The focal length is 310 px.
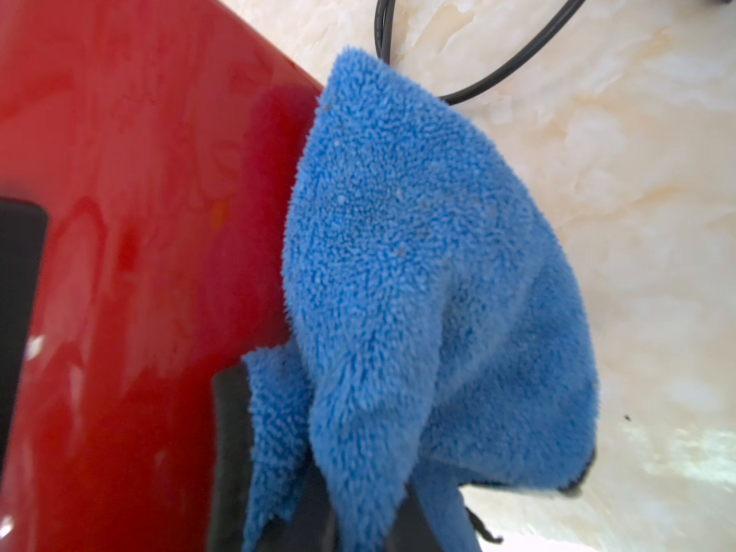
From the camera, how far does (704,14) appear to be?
152 millimetres

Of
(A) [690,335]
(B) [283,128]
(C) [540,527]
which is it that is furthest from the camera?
(C) [540,527]

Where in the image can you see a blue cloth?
[427, 285]

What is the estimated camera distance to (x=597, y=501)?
0.523 ft

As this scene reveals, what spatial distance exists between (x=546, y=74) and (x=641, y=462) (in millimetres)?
194

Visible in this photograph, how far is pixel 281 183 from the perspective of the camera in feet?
0.278

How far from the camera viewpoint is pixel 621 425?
0.157m

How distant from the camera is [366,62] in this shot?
76 mm

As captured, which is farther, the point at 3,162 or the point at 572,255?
the point at 572,255

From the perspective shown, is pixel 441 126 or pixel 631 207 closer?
pixel 441 126

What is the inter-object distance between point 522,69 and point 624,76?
51 mm

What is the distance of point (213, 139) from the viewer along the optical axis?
0.075 metres

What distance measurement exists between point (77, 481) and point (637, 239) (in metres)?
0.220

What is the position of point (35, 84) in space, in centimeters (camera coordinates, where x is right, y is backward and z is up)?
(-6.7, -5.9, 3.6)

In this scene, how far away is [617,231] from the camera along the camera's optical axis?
0.535 feet

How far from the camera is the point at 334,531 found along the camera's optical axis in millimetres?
63

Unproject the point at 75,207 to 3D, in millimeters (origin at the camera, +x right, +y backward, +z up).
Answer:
(-61, -63, 13)
